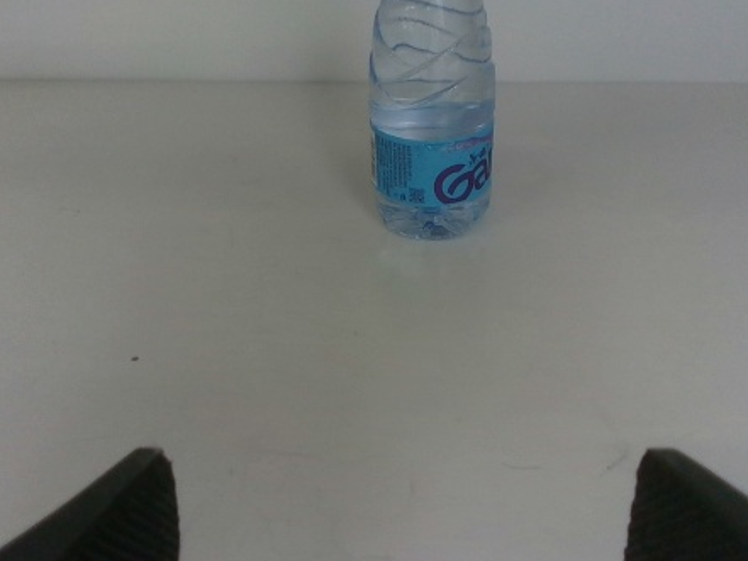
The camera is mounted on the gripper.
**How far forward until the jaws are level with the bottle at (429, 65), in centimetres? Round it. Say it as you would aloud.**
twenty-nine centimetres

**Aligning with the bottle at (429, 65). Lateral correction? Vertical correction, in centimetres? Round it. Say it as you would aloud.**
two centimetres to the right / five centimetres up

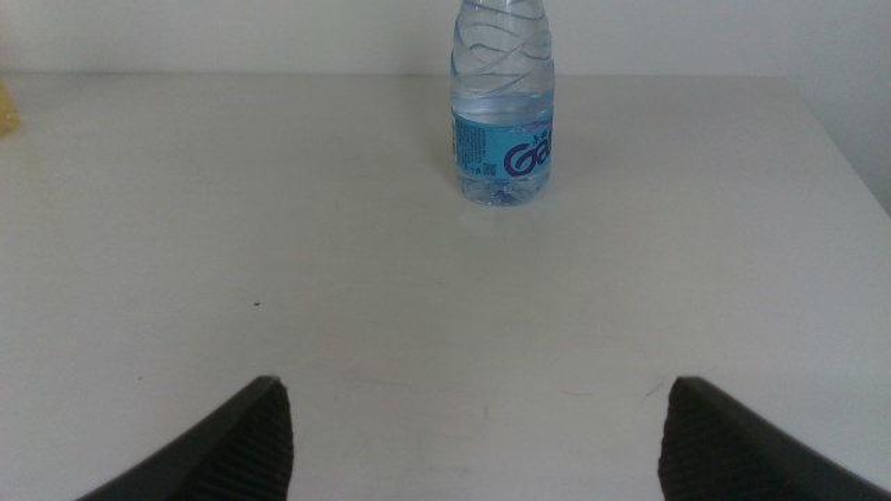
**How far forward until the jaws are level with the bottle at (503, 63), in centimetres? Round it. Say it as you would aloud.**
twenty-nine centimetres

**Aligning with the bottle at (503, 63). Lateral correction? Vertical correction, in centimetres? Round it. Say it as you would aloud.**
three centimetres to the right / four centimetres up

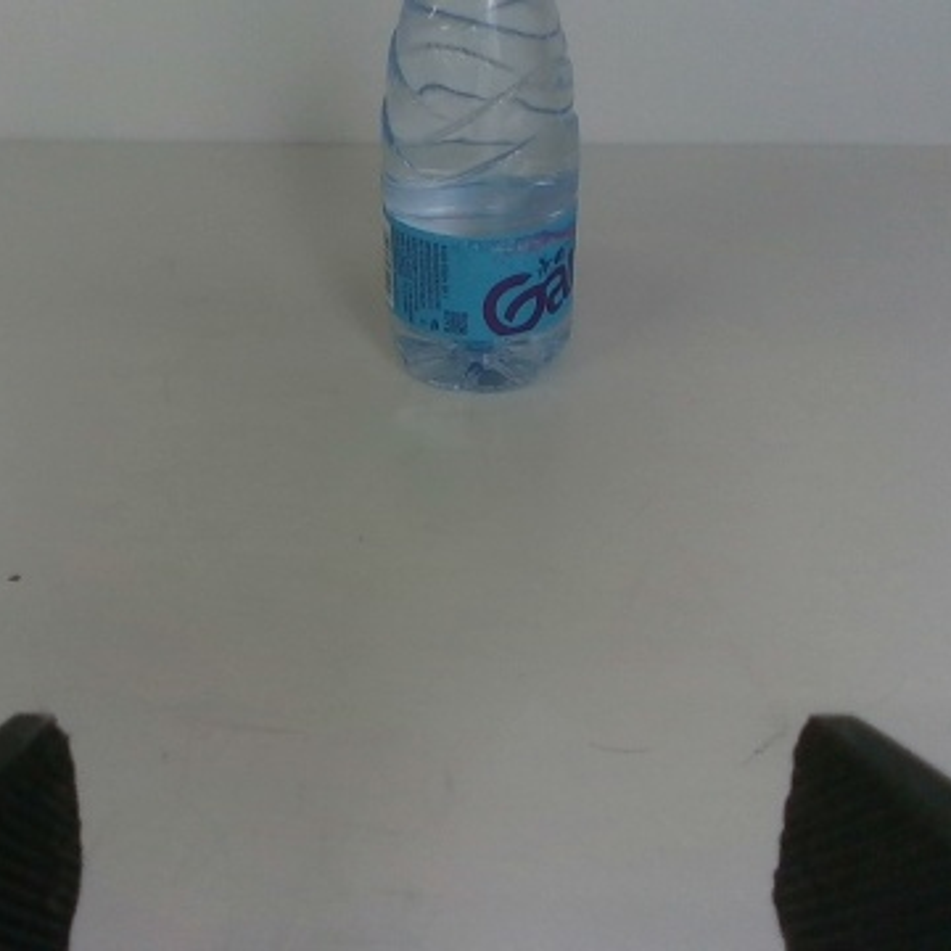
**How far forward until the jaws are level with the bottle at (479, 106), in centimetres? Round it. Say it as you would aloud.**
twenty-nine centimetres

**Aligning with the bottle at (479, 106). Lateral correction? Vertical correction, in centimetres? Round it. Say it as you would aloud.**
three centimetres to the right / five centimetres up

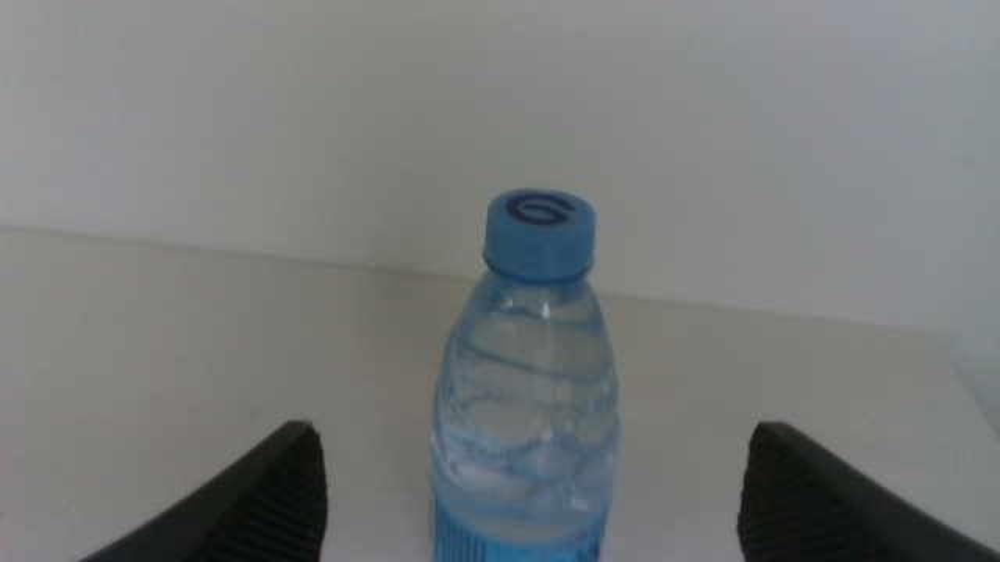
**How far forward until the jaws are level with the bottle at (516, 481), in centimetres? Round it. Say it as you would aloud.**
ten centimetres

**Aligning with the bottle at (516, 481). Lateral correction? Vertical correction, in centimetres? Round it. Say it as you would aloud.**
zero centimetres to the left / seven centimetres down

